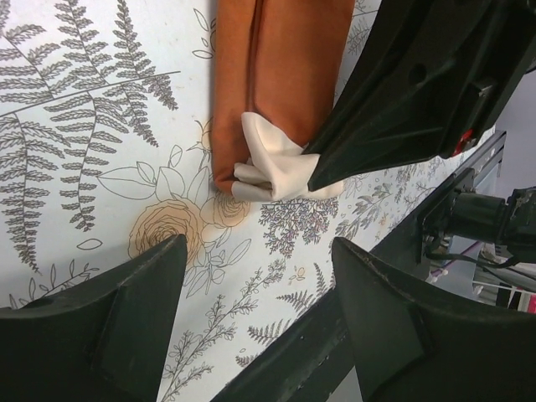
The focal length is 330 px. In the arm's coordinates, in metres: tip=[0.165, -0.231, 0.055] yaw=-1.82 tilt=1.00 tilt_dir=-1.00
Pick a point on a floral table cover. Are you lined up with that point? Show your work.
Floral table cover: pixel (105, 79)
Where the gripper would land if lowered straight down: (208, 227)
Error right in the picture ≈ -0.047 m
Error up in the picture ≈ 0.068 m
Picture right, in the arm's axes = (cos(yaw), sin(yaw)) = (cos(-1.82), sin(-1.82)) = (-0.247, -0.969)
Picture up, in the arm's axes = (-sin(yaw), cos(yaw)) = (0.969, -0.247)
Move = error right × picture right + error up × picture up = -0.047 × (-0.247, -0.969) + 0.068 × (0.969, -0.247) = (0.078, 0.029) m
Target = tip + move = (0.165, -0.231) + (0.078, 0.029) = (0.243, -0.202) m
Distance to move = √(0.078² + 0.029²) = 0.083 m
Lined up (within 0.02 m)? 0.083 ≥ 0.02, so no
